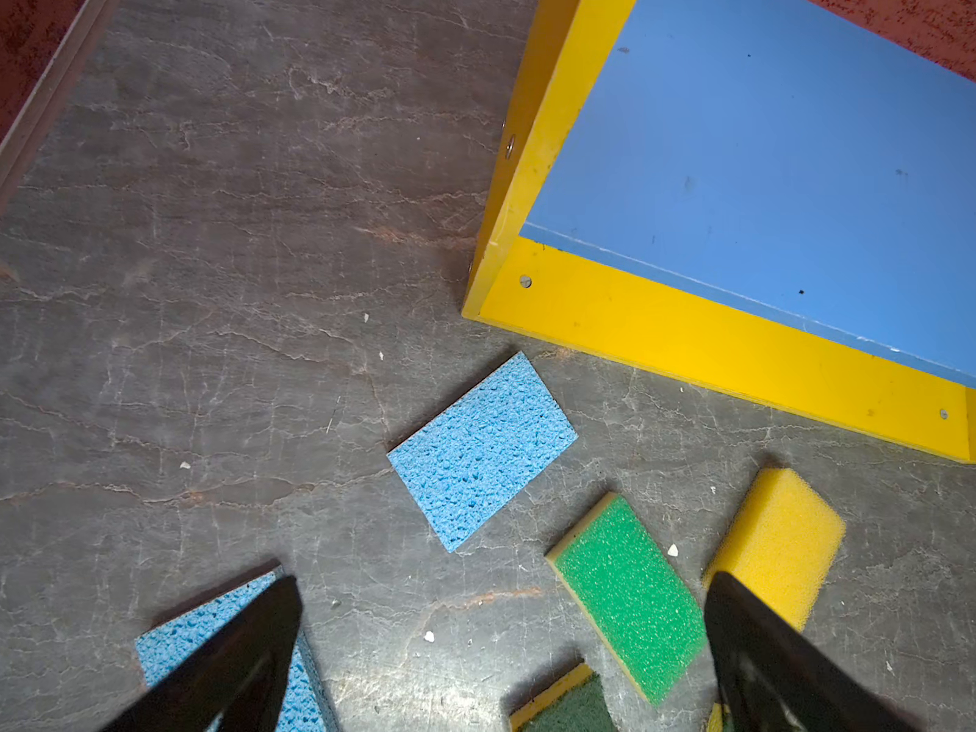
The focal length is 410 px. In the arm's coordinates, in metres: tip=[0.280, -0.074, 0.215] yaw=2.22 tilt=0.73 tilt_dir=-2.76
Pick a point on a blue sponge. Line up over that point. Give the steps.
Blue sponge: pixel (468, 461)
Going straight down, the gripper lands at: (438, 510)
Offset right in the picture: about 0.020 m
Offset up in the picture: about 0.030 m
Picture right, in the arm's axes = (cos(yaw), sin(yaw)) = (cos(2.22), sin(2.22)) = (-0.605, 0.797)
Picture up, in the arm's axes = (-sin(yaw), cos(yaw)) = (-0.797, -0.605)
Move = offset right * picture right + offset up * picture up = 0.020 * (-0.605, 0.797) + 0.030 * (-0.797, -0.605) = (-0.036, -0.002) m
New position = tip + move = (0.280, -0.074) + (-0.036, -0.002) = (0.244, -0.076) m
Distance to move = sqrt((-0.036)^2 + (-0.002)^2) = 0.036 m
Lined up to begin with (within 0.02 m)? 0.036 >= 0.02, so no
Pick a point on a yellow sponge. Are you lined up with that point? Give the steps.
Yellow sponge: pixel (781, 542)
Going straight down, the gripper lands at: (438, 510)
Offset right in the picture: about 0.261 m
Offset up in the picture: about -0.028 m
Picture right, in the arm's axes = (cos(yaw), sin(yaw)) = (cos(2.22), sin(2.22)) = (-0.605, 0.797)
Picture up, in the arm's axes = (-sin(yaw), cos(yaw)) = (-0.797, -0.605)
Move = offset right * picture right + offset up * picture up = 0.261 * (-0.605, 0.797) + (-0.028) * (-0.797, -0.605) = (-0.136, 0.225) m
New position = tip + move = (0.280, -0.074) + (-0.136, 0.225) = (0.144, 0.151) m
Distance to move = sqrt((-0.136)^2 + 0.225^2) = 0.263 m
Lined up (within 0.02 m)? 0.263 >= 0.02, so no
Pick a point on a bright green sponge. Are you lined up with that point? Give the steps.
Bright green sponge: pixel (638, 603)
Going straight down, the gripper lands at: (438, 510)
Offset right in the picture: about 0.141 m
Offset up in the picture: about -0.062 m
Picture right, in the arm's axes = (cos(yaw), sin(yaw)) = (cos(2.22), sin(2.22)) = (-0.605, 0.797)
Picture up, in the arm's axes = (-sin(yaw), cos(yaw)) = (-0.797, -0.605)
Move = offset right * picture right + offset up * picture up = 0.141 * (-0.605, 0.797) + (-0.062) * (-0.797, -0.605) = (-0.036, 0.150) m
New position = tip + move = (0.280, -0.074) + (-0.036, 0.150) = (0.244, 0.076) m
Distance to move = sqrt((-0.036)^2 + 0.150^2) = 0.154 m
Lined up (within 0.02 m)? 0.154 >= 0.02, so no
